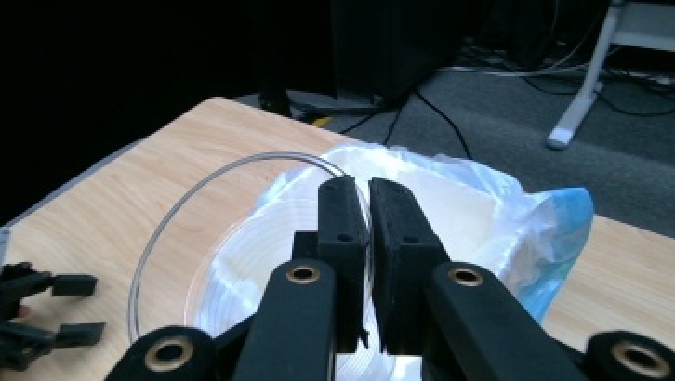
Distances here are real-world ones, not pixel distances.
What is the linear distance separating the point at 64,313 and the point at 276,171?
289mm

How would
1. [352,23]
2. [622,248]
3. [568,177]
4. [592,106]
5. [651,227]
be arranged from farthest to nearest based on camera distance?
[592,106]
[352,23]
[568,177]
[651,227]
[622,248]

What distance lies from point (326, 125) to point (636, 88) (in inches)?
51.49

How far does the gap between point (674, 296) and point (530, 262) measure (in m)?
0.205

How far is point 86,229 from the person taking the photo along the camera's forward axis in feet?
1.681

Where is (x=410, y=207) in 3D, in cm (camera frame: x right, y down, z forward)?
(1.7, 0.4, 9.4)

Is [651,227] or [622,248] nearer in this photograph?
[622,248]

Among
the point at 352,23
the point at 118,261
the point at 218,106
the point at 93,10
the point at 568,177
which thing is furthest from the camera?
the point at 352,23

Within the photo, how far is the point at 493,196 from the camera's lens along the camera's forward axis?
26.9cm

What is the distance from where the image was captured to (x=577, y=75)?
69.57 inches

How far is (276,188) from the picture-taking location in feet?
1.029

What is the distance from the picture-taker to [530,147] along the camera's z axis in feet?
4.964

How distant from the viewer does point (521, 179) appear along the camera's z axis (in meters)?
1.405

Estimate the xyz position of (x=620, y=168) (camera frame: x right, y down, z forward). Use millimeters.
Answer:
(952, -76, 1380)

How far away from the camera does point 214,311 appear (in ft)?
0.795

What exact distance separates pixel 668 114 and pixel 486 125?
26.13 inches

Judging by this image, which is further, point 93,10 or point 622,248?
point 93,10

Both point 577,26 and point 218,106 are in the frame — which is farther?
point 577,26

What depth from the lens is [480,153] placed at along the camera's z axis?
152.4 cm

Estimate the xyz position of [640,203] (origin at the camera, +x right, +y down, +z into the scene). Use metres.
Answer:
(0.934, 0.040, 1.265)

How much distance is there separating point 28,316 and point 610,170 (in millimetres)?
1590

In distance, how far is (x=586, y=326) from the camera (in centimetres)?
34.7

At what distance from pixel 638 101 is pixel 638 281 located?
1.629m
